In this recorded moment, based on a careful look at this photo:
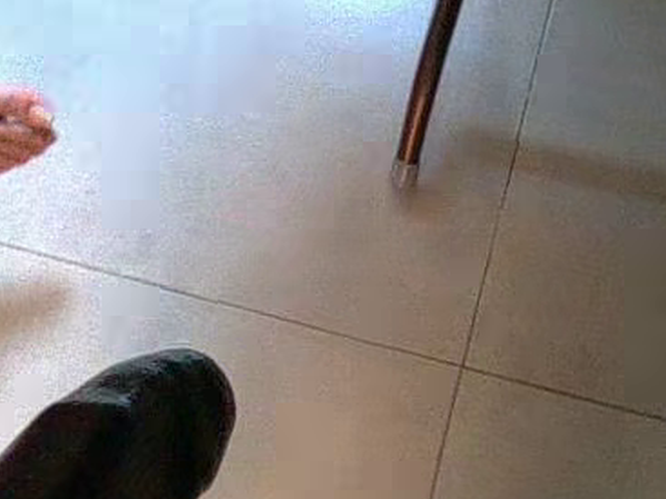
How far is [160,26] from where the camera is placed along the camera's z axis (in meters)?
0.75

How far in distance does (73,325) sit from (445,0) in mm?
423

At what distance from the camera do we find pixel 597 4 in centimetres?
71.1

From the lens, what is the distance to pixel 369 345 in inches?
25.19

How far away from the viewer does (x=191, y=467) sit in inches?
3.62

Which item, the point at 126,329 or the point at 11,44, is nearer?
the point at 126,329

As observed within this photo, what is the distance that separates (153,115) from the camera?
2.368 ft

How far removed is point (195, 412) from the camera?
94 millimetres

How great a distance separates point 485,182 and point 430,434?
0.23 metres

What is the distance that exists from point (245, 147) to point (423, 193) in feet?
0.56

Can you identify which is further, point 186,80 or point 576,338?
point 186,80

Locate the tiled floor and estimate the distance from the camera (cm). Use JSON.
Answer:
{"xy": [267, 155], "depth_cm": 69.9}

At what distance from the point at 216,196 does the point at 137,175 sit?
0.258 ft

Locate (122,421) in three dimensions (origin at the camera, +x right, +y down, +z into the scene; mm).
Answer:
(-21, 18, 75)

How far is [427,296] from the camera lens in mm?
648

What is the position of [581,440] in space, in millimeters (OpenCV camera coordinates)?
(211, 162, 603)

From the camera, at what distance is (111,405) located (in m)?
0.08
